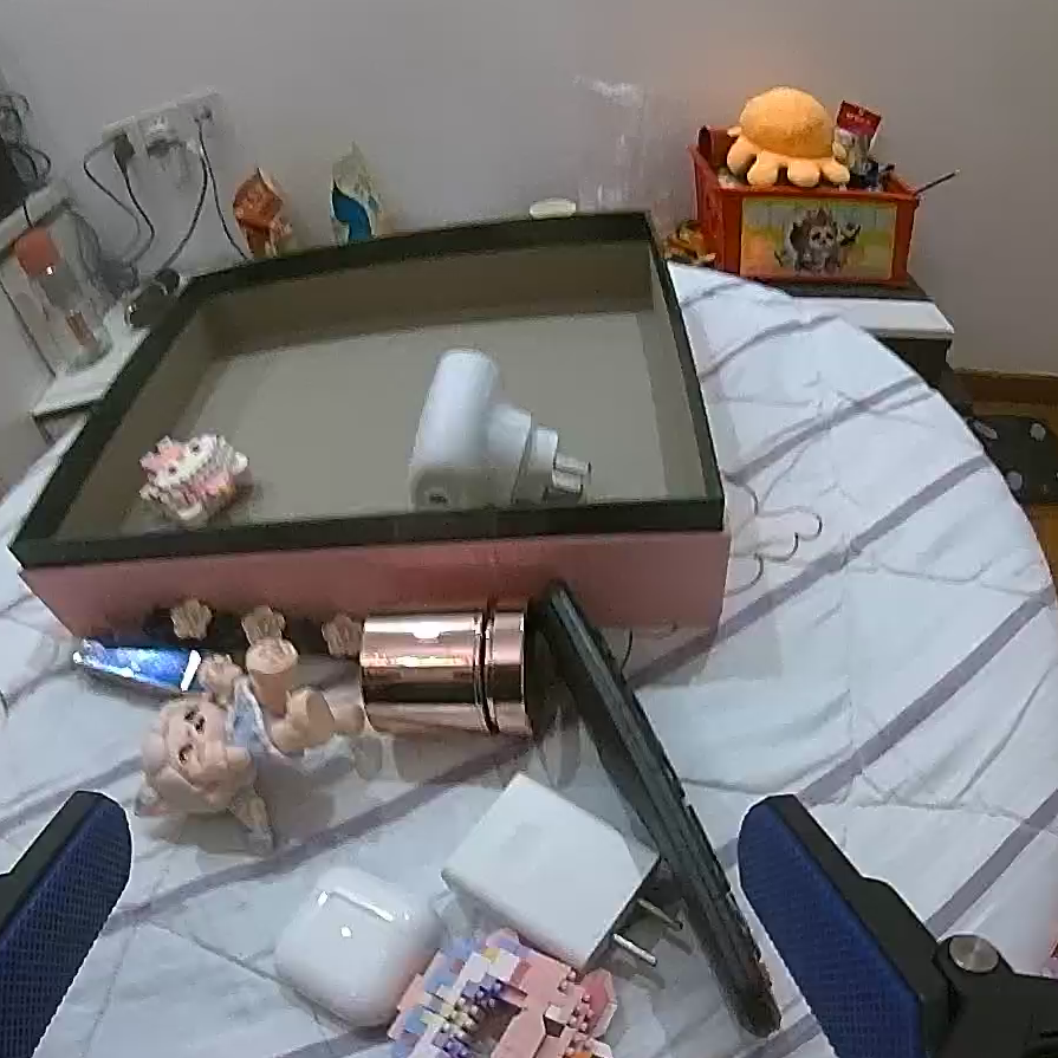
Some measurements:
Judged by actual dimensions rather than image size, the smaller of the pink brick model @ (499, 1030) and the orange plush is the pink brick model.
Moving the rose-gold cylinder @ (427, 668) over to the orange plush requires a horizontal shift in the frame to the right.
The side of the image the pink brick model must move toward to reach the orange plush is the right.
